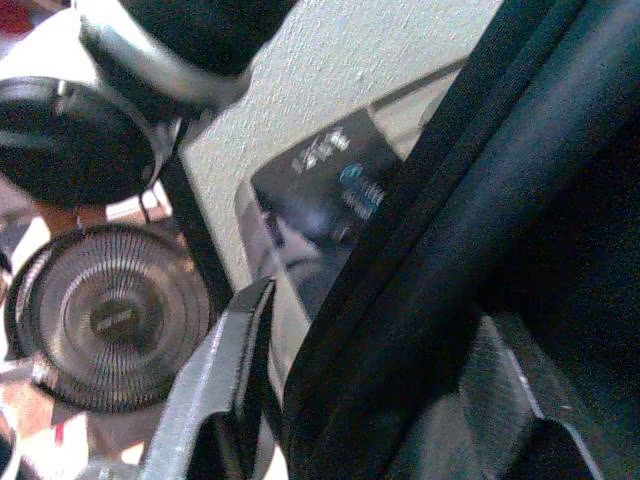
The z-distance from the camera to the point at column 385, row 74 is 51.5 centimeters.
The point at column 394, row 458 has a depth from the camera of 10.0 centimeters.
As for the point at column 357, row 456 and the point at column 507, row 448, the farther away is the point at column 357, row 456.
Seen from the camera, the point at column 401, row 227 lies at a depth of 8.6 centimeters.
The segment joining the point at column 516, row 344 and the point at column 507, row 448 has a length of 1.8 centimeters.
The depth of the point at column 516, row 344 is 7.5 centimeters.
